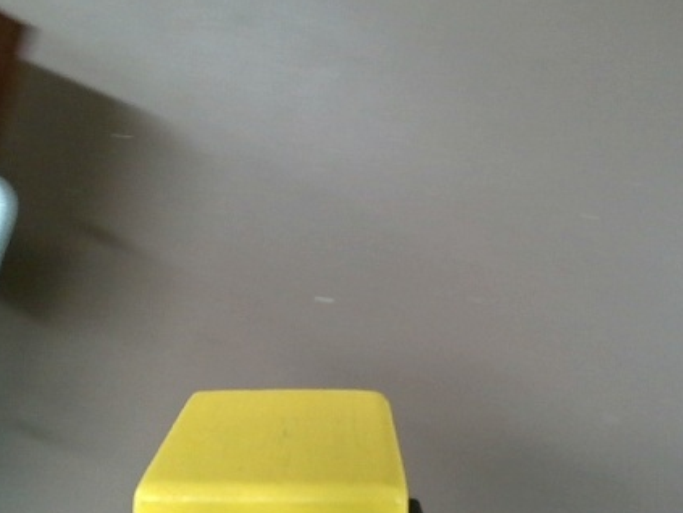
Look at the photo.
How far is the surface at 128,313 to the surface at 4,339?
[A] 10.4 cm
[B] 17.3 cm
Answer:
[A] 10.4 cm
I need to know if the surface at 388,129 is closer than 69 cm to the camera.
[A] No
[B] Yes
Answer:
[B] Yes
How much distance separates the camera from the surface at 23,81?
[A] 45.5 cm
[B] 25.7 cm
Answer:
[A] 45.5 cm
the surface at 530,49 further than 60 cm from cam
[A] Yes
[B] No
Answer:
[B] No
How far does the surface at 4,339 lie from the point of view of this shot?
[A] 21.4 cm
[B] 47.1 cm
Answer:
[B] 47.1 cm
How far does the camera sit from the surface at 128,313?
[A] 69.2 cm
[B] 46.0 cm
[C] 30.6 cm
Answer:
[B] 46.0 cm
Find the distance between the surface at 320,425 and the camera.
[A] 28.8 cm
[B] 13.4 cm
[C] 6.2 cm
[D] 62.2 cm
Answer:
[B] 13.4 cm
